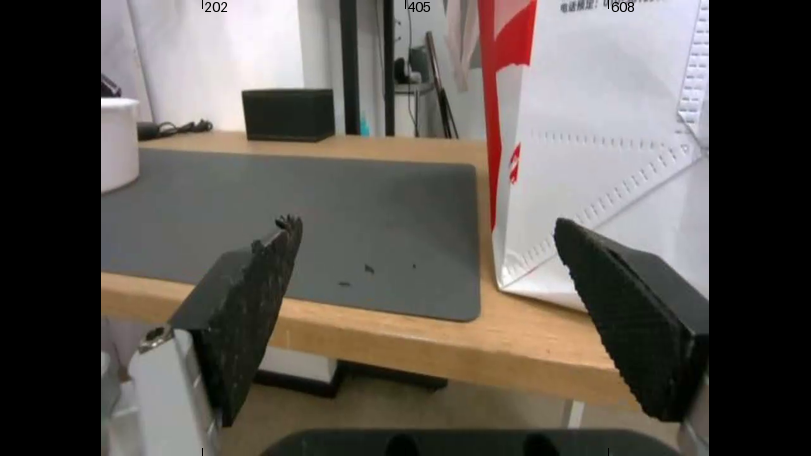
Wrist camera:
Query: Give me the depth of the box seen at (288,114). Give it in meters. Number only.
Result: 0.778
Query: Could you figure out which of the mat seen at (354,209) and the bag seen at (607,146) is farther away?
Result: mat
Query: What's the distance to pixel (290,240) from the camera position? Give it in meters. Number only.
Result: 0.117
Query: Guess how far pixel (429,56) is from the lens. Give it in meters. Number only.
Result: 2.679
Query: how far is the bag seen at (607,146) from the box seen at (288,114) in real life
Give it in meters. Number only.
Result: 0.742
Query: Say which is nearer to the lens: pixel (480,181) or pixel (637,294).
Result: pixel (637,294)
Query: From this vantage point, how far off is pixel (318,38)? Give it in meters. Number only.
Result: 0.938
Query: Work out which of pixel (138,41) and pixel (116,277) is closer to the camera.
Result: pixel (116,277)
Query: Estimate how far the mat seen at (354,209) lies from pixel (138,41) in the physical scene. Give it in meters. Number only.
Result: 0.993
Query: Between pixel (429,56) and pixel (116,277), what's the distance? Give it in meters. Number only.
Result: 2.692
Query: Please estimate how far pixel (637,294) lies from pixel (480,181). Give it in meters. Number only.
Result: 0.458
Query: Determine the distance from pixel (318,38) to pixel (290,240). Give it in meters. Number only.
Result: 0.957
